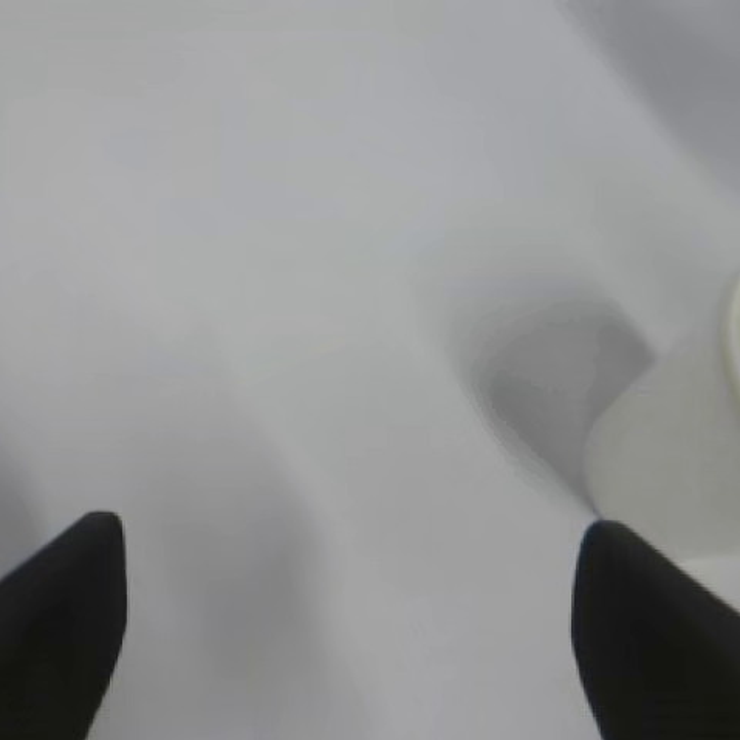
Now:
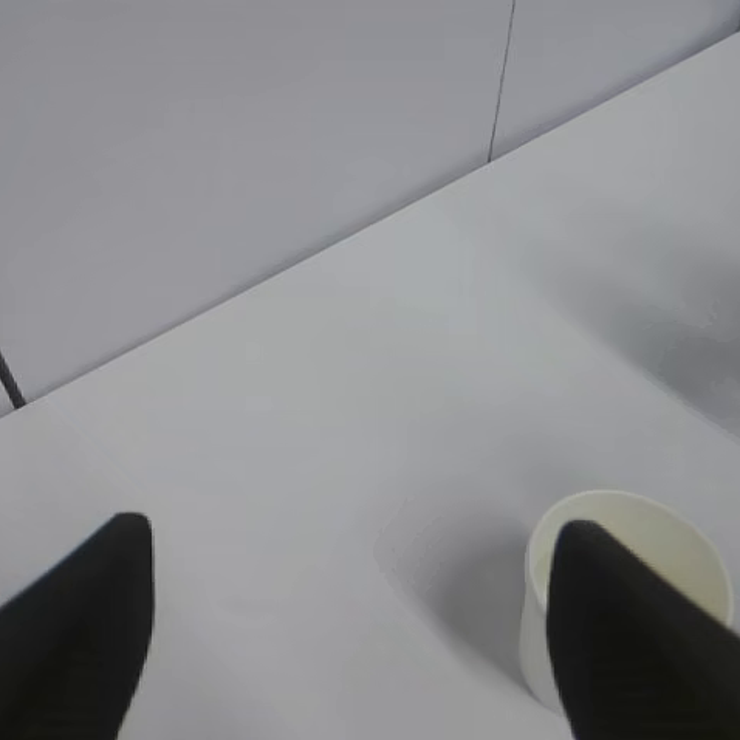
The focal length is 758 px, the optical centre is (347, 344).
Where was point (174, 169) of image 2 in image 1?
out of view
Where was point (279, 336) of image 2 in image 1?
out of view
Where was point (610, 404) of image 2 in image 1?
[733, 162]
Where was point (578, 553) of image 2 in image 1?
on the gripper
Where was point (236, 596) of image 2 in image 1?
[197, 302]
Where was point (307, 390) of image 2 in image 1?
[330, 48]
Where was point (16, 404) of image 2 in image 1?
out of view
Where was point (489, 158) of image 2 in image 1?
out of view
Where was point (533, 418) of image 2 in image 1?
[634, 157]
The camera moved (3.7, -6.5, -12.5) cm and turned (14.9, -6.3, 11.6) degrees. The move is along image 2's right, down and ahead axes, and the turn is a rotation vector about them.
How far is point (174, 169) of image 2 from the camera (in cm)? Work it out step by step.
Match in image 1: out of view, so can't triangulate
Depth by eye ≈ 42.5 cm
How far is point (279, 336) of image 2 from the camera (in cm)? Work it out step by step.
Match in image 1: out of view, so can't triangulate
Depth by eye ≈ 48.7 cm
